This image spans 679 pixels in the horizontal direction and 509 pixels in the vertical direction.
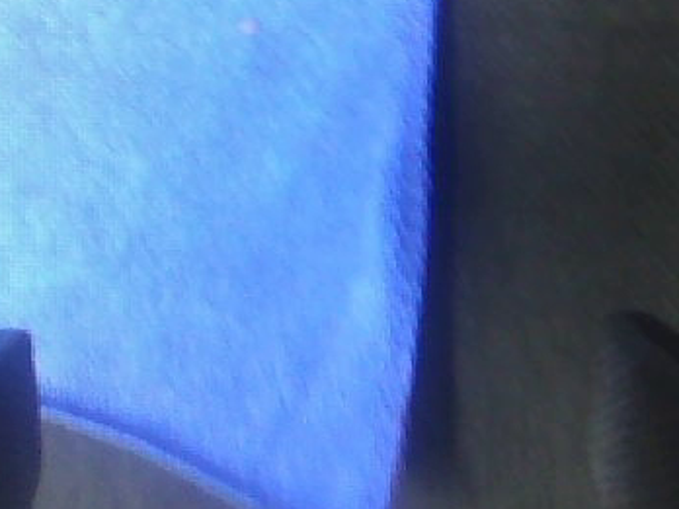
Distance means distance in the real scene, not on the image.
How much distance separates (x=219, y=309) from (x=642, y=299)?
85 mm

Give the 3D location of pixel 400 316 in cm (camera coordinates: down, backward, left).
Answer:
(1.1, -18.4, -1.1)

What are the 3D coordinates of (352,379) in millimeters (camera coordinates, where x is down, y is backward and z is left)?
(24, -193, -2)

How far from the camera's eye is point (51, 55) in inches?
8.05

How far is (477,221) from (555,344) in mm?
25

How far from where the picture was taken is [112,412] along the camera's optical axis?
0.751 feet

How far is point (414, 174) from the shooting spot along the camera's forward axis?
6.83 inches

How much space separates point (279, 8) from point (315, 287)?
5.4cm

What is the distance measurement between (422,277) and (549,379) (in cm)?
2.8

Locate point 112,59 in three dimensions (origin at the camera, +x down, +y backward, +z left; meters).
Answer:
(-0.040, -0.197, 0.047)

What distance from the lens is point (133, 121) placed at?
199mm

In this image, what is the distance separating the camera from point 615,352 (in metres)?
0.116

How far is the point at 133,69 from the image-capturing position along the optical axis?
0.641 feet

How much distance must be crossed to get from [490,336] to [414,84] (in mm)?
47

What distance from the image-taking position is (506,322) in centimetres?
17.4

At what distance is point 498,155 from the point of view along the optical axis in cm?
16.5

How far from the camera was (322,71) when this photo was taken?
175mm

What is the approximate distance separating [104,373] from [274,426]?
0.045 m
